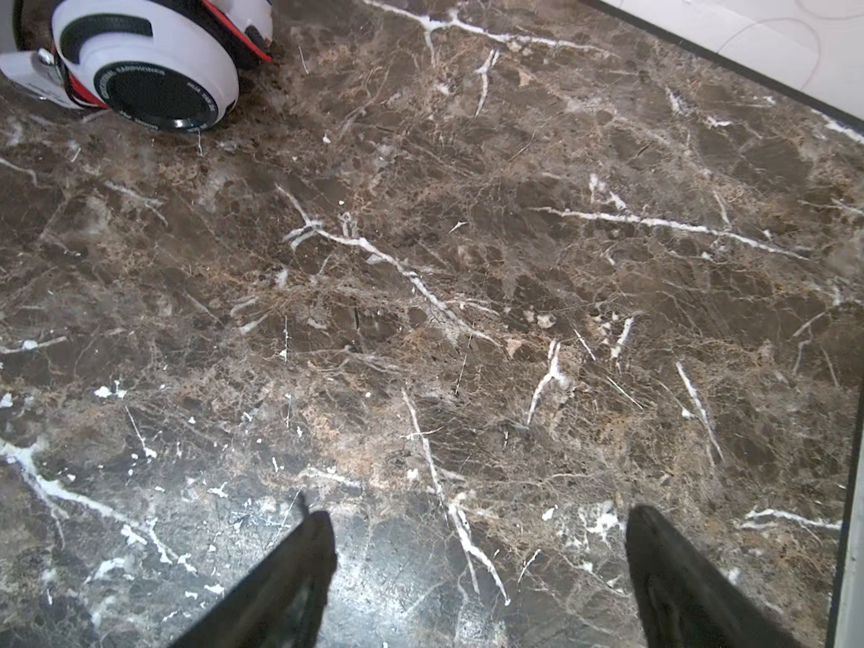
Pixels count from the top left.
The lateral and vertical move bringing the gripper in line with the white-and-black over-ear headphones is 20.9 centimetres left and 12.2 centimetres up.
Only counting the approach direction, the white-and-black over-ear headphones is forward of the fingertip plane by 21.8 centimetres.
